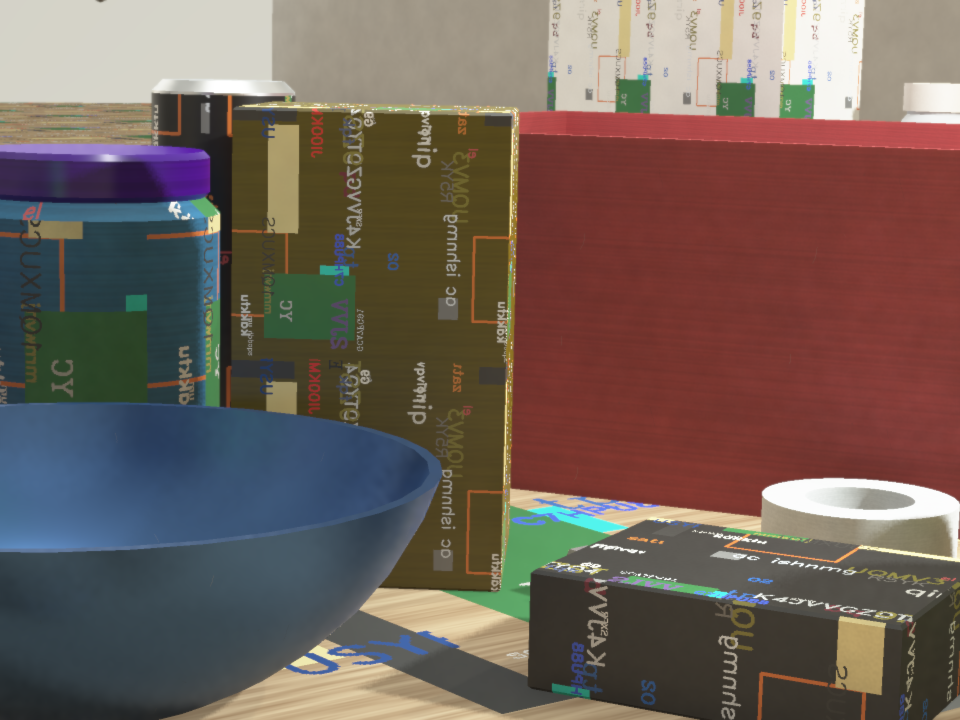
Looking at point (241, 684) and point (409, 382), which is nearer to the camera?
point (241, 684)

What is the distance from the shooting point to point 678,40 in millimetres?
1029

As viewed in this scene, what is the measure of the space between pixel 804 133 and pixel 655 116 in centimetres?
7.2

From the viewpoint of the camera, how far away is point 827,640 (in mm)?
442

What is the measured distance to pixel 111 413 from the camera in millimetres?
554

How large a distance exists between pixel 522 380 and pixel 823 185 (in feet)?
0.401

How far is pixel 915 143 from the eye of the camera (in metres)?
0.926

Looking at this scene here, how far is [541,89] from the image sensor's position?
4.955 metres

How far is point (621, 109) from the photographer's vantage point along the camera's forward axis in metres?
1.063

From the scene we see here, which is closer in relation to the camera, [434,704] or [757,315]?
[434,704]

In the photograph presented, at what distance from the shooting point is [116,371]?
63.5 cm

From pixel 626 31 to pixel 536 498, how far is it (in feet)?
1.410

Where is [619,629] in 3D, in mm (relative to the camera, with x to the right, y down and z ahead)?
(31, 61, 466)

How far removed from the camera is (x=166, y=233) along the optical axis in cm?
63.7

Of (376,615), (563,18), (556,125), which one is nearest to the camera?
(376,615)

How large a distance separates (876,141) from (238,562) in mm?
590

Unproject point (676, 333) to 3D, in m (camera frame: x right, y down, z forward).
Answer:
(0.064, -0.009, 0.671)
